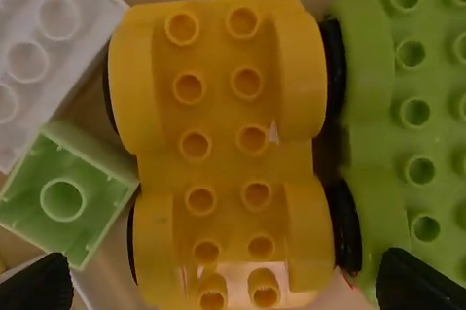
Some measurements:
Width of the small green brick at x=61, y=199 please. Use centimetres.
about 3.2 cm
